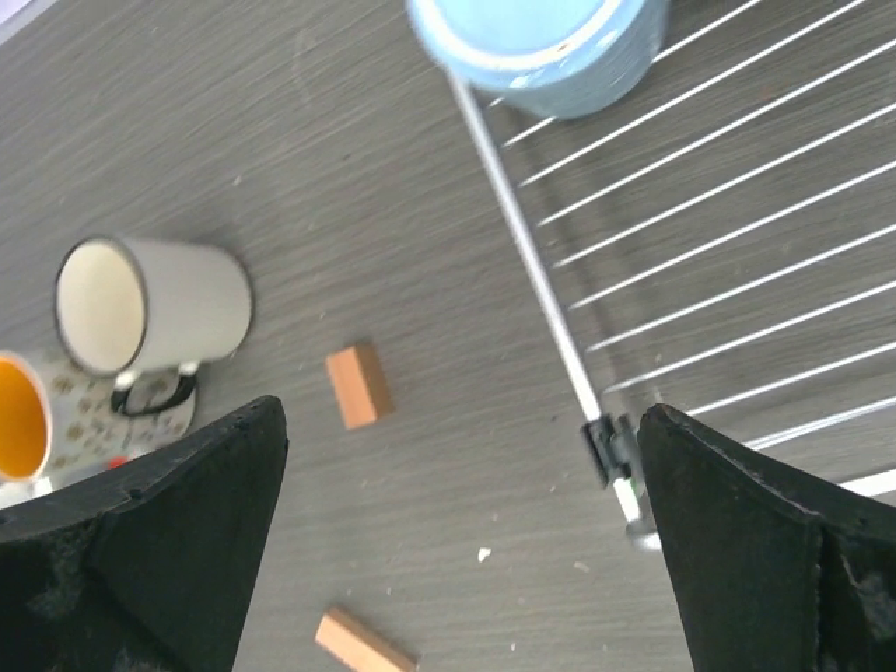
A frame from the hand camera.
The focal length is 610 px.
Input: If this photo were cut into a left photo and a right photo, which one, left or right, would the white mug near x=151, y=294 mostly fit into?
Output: left
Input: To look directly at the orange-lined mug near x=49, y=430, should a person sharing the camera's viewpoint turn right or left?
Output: left
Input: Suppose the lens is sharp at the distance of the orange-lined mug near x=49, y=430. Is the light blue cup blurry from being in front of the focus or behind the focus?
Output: in front of the focus
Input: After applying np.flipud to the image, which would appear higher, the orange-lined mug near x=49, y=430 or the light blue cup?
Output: the orange-lined mug
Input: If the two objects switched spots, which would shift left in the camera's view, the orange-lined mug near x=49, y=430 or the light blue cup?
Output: the light blue cup
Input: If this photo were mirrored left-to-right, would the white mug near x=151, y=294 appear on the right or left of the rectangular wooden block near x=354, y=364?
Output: right
